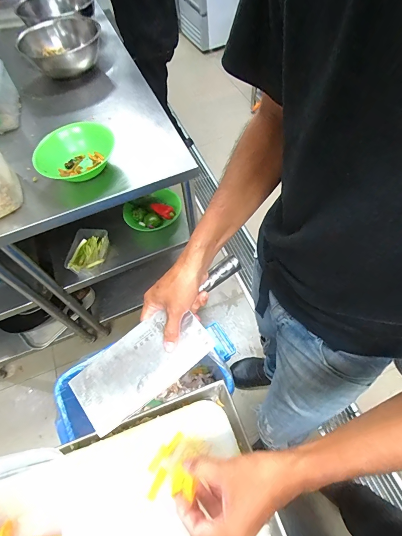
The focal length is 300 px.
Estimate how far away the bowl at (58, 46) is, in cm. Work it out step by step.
Edge pixels: (16, 46), (99, 46)
True size ≈ 29.6 cm
Apparent size = 99 - 16 = 83 px
Depth = focal length * true size / apparent size = 300 * 29.6 / 83 = 107.0 cm
